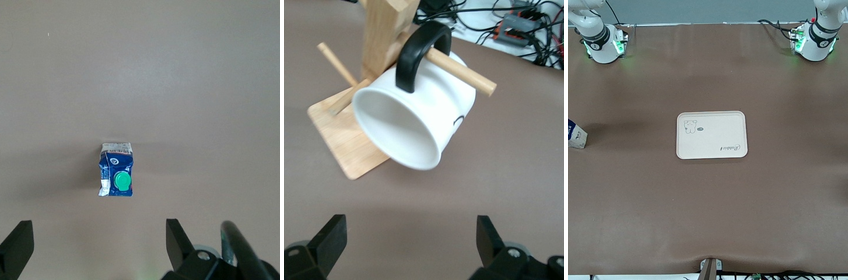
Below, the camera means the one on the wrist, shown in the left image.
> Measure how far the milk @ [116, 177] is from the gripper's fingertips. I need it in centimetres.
Around 25.9 cm, I'd say.
